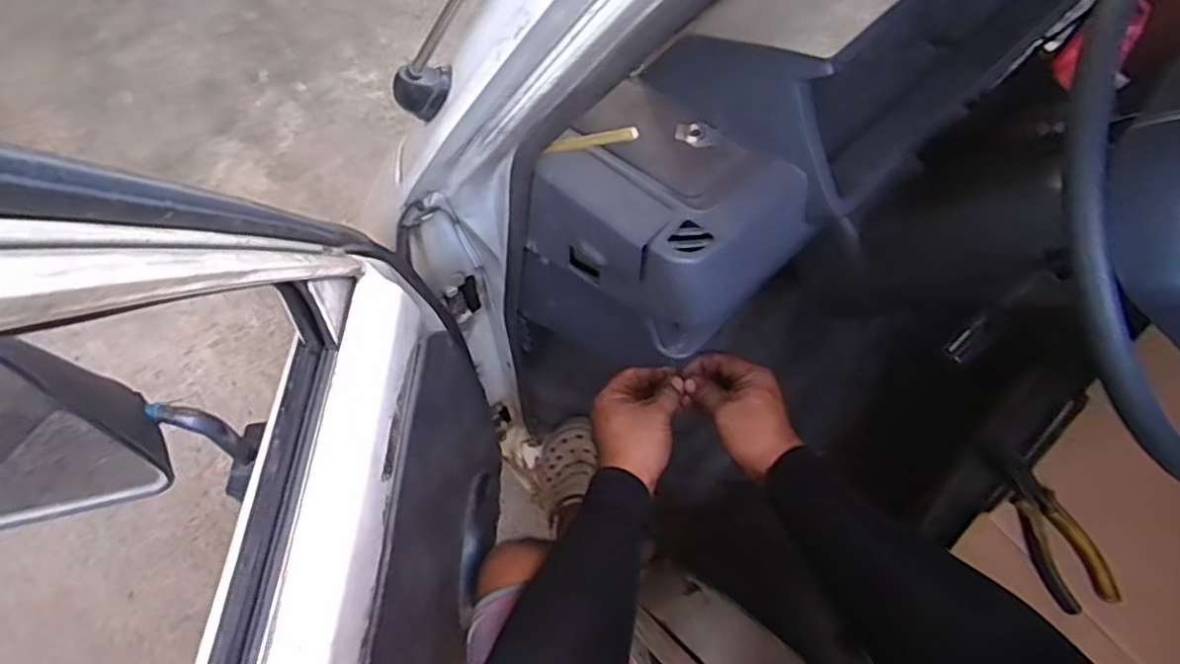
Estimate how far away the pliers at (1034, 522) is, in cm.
64.6
